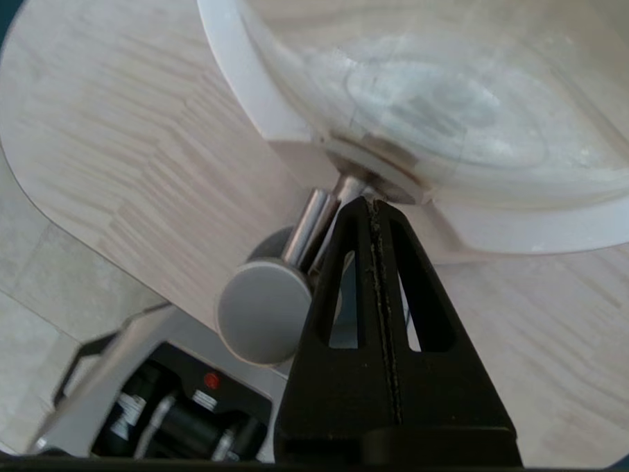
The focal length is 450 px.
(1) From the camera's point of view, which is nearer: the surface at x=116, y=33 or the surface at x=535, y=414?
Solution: surface at x=535, y=414
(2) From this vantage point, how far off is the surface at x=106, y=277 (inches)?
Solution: 48
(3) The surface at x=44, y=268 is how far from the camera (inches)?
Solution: 51
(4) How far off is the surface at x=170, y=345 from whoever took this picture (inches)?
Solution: 36
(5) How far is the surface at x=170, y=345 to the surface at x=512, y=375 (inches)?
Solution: 29
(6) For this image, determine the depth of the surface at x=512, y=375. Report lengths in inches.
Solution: 13
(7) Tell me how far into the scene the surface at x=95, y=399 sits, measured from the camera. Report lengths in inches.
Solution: 37
